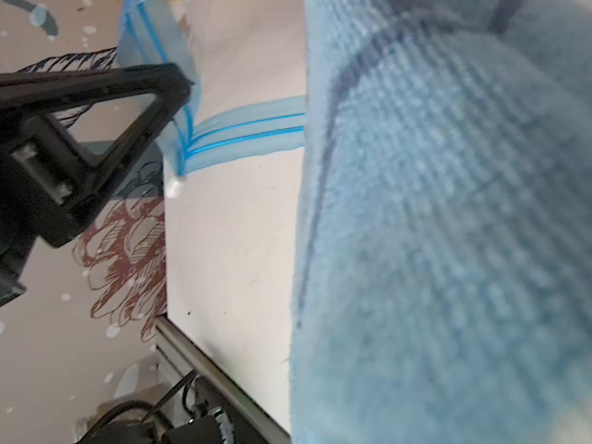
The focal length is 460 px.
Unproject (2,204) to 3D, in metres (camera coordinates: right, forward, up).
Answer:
(-0.115, 0.228, 0.010)

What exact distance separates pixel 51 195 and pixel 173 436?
0.404 metres

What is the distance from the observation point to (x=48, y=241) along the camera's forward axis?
0.811 ft

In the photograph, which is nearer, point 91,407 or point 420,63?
point 420,63

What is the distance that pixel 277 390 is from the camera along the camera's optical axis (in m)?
0.492

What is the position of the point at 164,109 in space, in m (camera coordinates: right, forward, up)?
(-0.061, 0.244, 0.053)

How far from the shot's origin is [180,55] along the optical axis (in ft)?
0.794

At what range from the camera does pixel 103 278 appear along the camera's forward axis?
2.769 ft

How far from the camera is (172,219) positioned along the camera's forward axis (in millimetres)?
758

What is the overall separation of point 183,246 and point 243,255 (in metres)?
0.206

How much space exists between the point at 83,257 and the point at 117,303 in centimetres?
8.9

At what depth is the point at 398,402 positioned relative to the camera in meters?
0.066

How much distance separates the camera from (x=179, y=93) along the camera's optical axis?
0.243 m

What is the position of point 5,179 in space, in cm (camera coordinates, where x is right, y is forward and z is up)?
(-11.5, 22.9, 1.9)

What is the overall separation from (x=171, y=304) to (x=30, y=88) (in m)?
0.590

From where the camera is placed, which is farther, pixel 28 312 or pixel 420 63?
pixel 28 312

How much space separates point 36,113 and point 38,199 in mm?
35

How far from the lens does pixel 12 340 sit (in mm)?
806

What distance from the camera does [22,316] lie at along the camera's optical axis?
80.5 cm

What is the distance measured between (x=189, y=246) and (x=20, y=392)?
33.1cm
